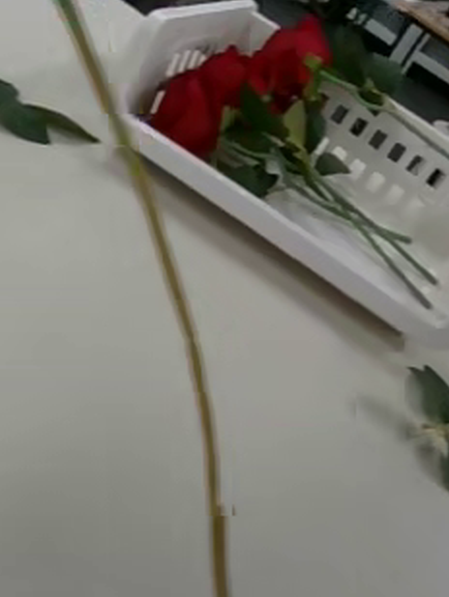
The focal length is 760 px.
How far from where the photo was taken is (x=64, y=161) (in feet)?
2.005

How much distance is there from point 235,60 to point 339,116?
0.183 meters

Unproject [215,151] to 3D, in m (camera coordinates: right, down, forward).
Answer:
(-0.008, -0.132, 0.677)

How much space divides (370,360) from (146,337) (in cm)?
20.4

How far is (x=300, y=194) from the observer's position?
0.729 metres

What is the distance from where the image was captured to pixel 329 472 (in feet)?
1.566

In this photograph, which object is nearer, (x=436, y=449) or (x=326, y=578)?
(x=326, y=578)

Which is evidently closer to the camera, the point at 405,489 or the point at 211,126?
the point at 405,489

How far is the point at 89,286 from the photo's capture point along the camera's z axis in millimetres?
502

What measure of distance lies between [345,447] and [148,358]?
144 mm

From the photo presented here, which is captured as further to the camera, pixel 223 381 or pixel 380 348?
pixel 380 348

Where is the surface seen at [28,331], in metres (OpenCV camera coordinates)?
(-0.115, 0.019, 0.441)

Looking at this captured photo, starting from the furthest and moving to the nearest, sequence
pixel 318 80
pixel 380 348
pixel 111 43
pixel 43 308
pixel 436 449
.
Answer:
pixel 111 43, pixel 318 80, pixel 380 348, pixel 436 449, pixel 43 308

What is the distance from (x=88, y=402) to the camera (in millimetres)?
422

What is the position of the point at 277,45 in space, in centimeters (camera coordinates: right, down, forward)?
(5.2, -24.8, 73.4)

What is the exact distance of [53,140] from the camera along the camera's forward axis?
62.5cm

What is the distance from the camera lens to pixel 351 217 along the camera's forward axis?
2.426 feet

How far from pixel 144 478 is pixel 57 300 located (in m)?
0.135

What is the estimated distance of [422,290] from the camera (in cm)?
73.3

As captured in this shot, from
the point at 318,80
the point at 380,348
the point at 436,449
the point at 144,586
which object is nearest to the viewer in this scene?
the point at 144,586

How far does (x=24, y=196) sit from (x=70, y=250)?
6.0 cm

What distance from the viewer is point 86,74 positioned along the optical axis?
30.05 inches

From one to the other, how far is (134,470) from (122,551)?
0.165ft
